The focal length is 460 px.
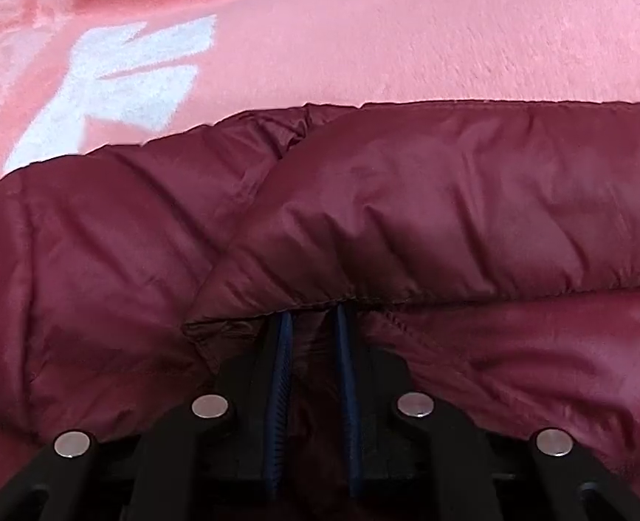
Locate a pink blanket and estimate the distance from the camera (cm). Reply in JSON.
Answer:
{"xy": [387, 17], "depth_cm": 16.0}

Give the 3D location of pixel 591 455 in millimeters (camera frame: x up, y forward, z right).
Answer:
(-36, 64, 47)

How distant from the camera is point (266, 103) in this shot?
153mm

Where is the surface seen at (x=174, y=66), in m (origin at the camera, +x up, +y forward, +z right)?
(0.081, 0.173, -0.062)

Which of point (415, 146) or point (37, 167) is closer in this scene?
point (415, 146)

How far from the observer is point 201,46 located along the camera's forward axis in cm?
17.6

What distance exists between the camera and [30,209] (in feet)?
0.395

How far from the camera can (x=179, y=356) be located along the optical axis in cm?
10.6

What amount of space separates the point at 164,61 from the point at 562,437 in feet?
0.637

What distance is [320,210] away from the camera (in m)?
0.100

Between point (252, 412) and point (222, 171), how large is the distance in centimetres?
6.6

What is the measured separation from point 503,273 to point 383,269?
2.8cm

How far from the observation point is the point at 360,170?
10.2 centimetres

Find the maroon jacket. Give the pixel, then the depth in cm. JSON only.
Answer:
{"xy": [534, 194], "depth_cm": 9.5}

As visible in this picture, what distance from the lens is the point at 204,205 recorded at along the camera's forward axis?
0.116 meters

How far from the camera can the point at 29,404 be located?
101 millimetres

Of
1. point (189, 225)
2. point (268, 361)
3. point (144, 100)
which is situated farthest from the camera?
point (144, 100)

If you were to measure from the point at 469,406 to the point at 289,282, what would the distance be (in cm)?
4.9

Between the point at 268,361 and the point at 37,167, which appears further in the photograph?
the point at 37,167
